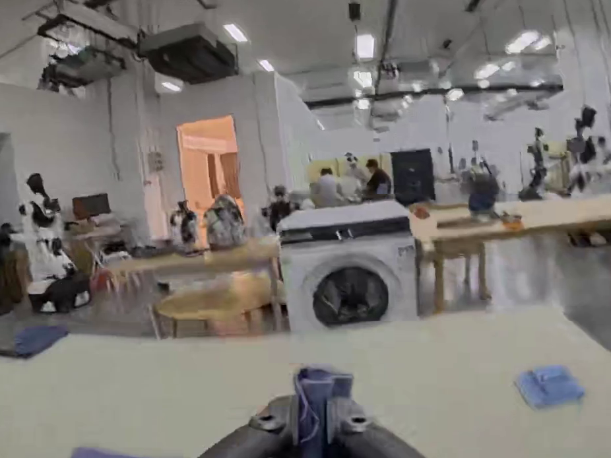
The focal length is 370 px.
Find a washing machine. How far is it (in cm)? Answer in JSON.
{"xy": [347, 259], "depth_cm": 163.0}
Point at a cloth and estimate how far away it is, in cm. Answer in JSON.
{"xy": [545, 385], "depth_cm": 63.1}
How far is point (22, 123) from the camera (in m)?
4.289
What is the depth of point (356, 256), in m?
1.623
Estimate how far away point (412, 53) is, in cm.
866.5
